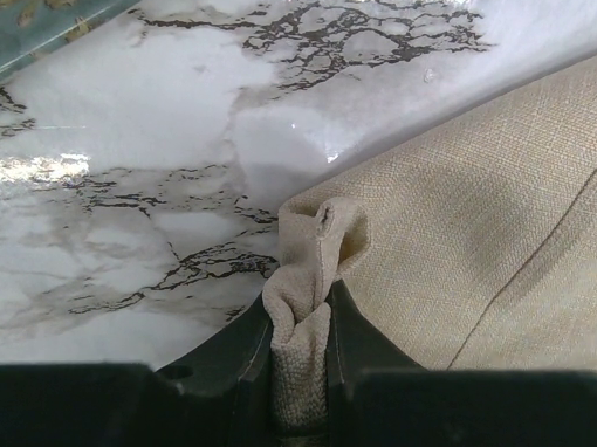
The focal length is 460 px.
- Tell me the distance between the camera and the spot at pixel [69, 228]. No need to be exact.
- approx. 0.13 m
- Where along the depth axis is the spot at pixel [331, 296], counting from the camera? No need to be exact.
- approx. 0.12 m
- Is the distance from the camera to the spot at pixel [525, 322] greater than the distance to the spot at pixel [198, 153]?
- yes
